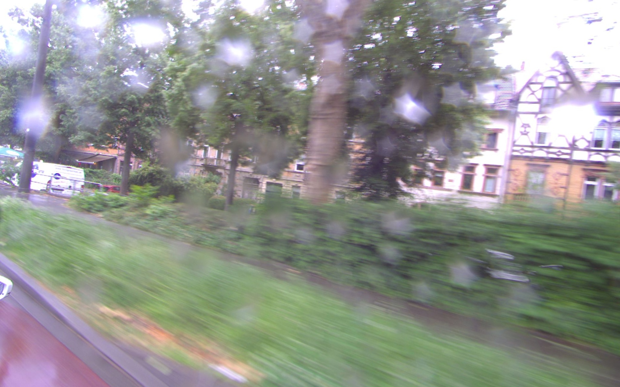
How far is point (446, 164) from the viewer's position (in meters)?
17.8

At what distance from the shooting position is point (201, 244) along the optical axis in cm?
758

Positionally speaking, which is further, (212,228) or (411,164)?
(411,164)

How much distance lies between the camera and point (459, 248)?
17.1 ft

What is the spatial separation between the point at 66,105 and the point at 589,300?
3349 centimetres

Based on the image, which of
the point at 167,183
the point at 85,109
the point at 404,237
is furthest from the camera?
the point at 167,183

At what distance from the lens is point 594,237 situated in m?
4.56

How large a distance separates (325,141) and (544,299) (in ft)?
14.6

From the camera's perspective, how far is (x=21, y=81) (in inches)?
1067

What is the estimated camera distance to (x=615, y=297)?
426 cm

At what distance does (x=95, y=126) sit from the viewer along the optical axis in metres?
23.2

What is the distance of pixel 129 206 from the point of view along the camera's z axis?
35.8 feet

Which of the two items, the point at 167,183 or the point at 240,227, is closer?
the point at 240,227

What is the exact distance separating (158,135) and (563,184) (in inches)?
1213

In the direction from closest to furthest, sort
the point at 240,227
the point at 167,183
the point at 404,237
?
the point at 404,237 → the point at 240,227 → the point at 167,183

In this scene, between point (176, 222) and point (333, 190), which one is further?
point (176, 222)

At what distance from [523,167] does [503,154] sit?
1.79 meters

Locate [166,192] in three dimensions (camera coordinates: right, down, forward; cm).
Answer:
(-1490, -101, 3283)

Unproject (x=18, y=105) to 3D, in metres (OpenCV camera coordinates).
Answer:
(-23.79, -7.53, 25.84)

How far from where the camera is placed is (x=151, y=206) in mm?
9932

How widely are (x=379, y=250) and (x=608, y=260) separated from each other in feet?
10.4

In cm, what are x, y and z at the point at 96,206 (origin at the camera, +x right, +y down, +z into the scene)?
(-709, 14, 1052)

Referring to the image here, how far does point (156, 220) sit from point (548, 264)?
9.18m
